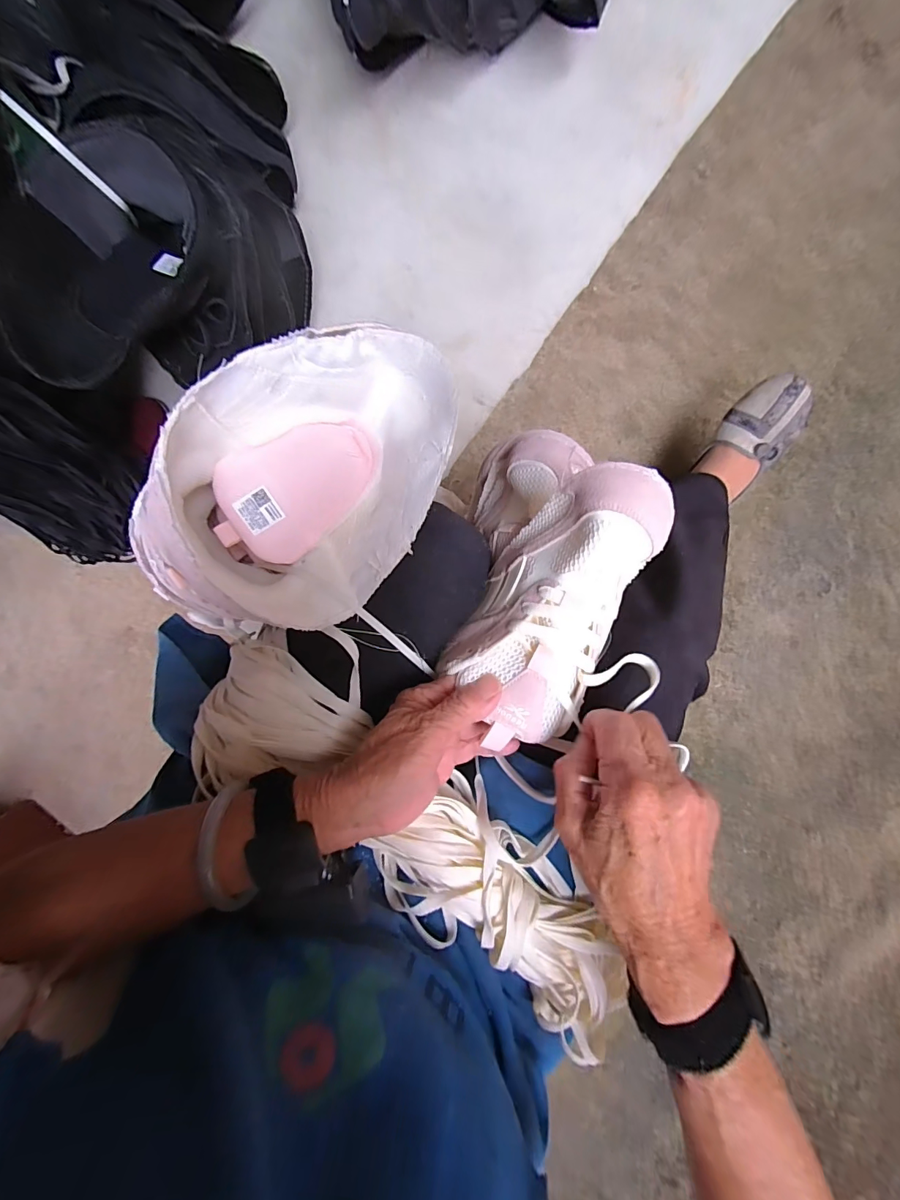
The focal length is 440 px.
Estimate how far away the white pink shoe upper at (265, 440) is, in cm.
29.2
